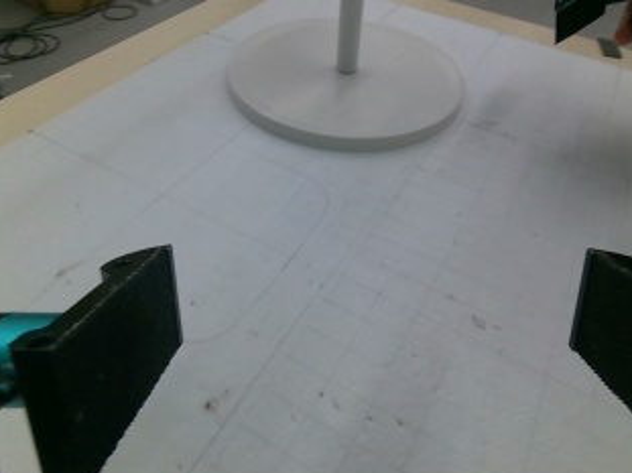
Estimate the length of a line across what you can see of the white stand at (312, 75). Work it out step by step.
True size ≈ 20.3 cm
Endpoints: (228, 75), (458, 75)
Size in the image = 458 - 228 = 230 px
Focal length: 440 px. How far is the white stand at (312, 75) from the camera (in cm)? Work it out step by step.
Depth = focal length · true size / size in the image = 440 · 20.3 / 230 = 38.8 cm
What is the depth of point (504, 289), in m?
0.26
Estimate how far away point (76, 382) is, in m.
0.06
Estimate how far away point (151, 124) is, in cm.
34.1
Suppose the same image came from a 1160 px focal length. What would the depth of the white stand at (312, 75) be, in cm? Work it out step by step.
Depth = focal length · true size / size in the image = 1160 · 20.3 / 230 = 102.4 cm
